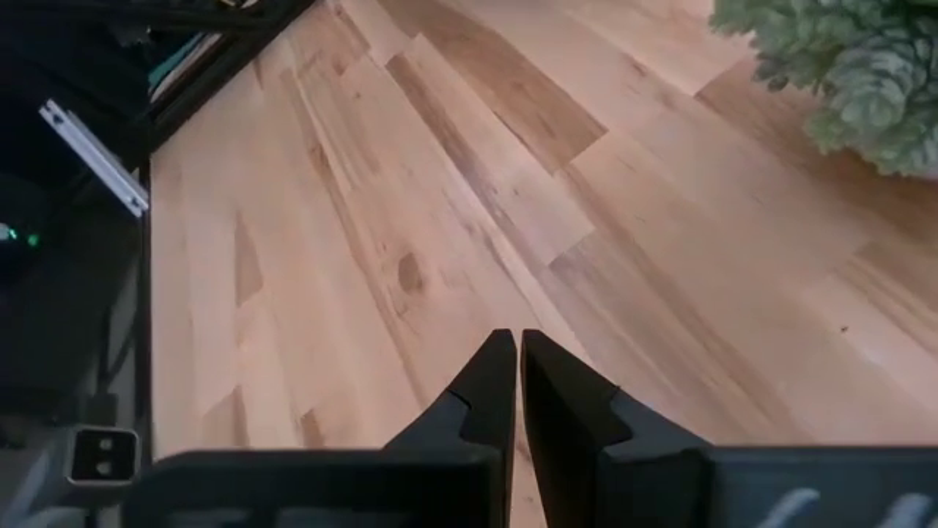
Prompt: Question for the scene: gripper goes 10cm ahead in its facing direction — is the plant still beyond it? Reply YES or NO.
Response: NO

Prompt: What horizontal-and-vertical displacement aligns the gripper with the plant, in cm?
Response: Adjust 9.9cm right and 6.7cm up.

